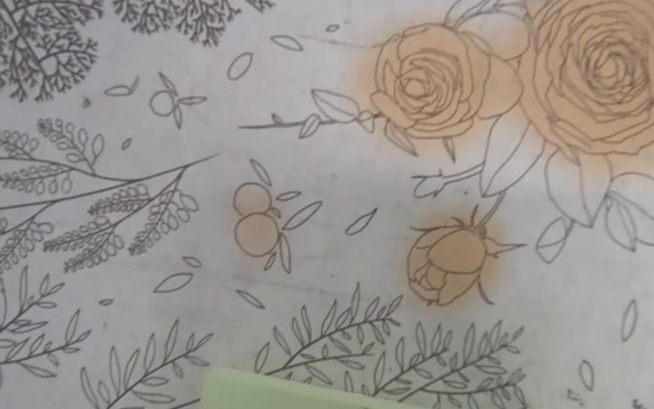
The spot at pixel [346, 30] lies at roughly 11.3 cm from the camera.
The distance from the camera to the spot at pixel [242, 332] comes out to 10.2 cm.
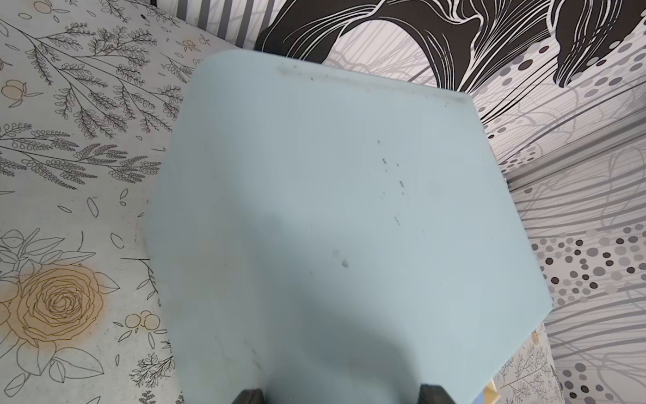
The spot at pixel [447, 34] lies at roughly 34.8 cm from the camera.
The distance from the camera to the spot at pixel [107, 216] comes out to 21.0 cm.
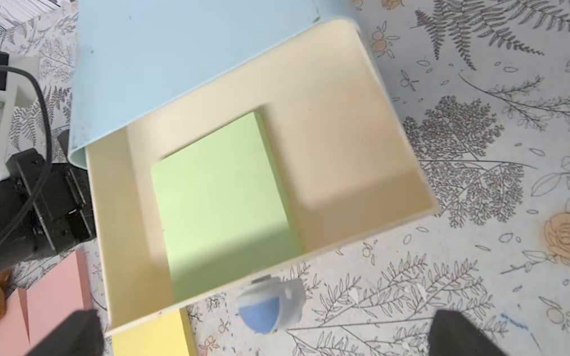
The spot at pixel [195, 130] lies at roughly 23.3 cm from the camera.
The distance from the camera to the spot at pixel [524, 205] comes out to 25.7 cm.
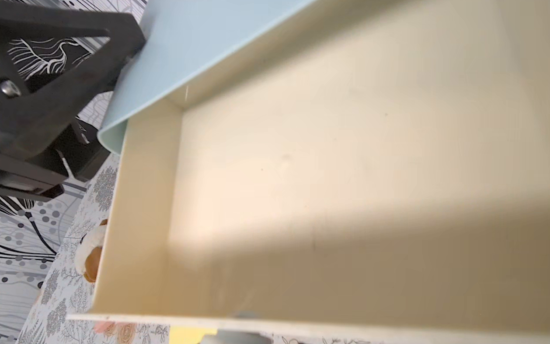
The spot at pixel [182, 28] lies at roughly 13.4 cm from the camera.
The distance from the camera to the spot at pixel [365, 201] comes out to 11.0 cm.
